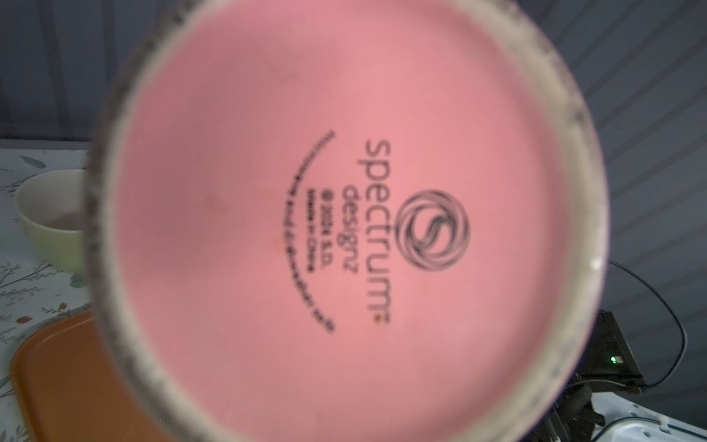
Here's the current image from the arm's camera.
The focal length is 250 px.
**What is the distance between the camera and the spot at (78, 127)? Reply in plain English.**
I'd estimate 411 mm.

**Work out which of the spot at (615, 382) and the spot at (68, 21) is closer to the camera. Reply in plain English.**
Looks like the spot at (615, 382).

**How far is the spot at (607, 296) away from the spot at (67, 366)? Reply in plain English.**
About 871 mm, straight-line.

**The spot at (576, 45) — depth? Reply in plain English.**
Around 478 mm.

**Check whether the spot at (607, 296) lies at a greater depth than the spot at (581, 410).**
yes

